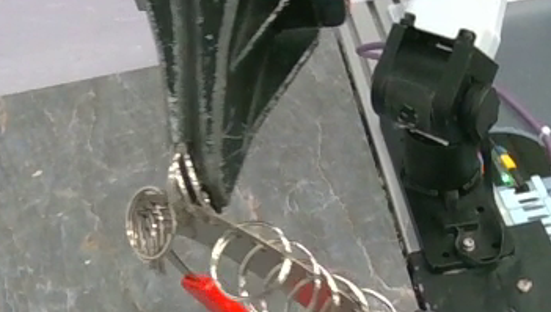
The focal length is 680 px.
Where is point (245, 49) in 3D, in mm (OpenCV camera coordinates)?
(-8, -30, 203)

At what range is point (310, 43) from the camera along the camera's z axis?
23.4 centimetres

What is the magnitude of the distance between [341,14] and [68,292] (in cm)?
41.8

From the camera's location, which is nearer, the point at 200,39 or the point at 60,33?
the point at 200,39

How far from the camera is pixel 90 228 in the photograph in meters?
0.619

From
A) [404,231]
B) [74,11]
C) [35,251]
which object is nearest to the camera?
[404,231]

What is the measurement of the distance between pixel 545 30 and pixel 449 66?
31.0 centimetres

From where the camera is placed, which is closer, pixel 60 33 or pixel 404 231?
pixel 404 231

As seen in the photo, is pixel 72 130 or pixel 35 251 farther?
pixel 72 130

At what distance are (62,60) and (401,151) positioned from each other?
0.431 meters

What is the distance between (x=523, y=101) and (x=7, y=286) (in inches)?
19.75

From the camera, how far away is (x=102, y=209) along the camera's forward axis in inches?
25.01

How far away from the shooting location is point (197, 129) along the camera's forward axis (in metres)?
0.188

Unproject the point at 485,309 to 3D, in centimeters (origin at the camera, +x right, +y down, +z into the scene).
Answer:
(15.7, 11.4, 48.9)

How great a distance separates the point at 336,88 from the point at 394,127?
97mm

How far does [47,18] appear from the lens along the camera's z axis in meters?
0.792

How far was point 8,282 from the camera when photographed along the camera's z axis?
586 mm

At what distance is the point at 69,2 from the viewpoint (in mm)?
782

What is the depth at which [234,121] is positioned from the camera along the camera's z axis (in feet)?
0.648

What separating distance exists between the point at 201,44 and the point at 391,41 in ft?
1.116

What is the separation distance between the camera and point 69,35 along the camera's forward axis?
0.808 meters

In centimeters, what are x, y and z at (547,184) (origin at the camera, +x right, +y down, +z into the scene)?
(23.1, 2.4, 56.9)

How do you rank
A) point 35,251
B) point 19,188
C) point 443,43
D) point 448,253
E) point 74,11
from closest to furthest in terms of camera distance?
1. point 443,43
2. point 448,253
3. point 35,251
4. point 19,188
5. point 74,11
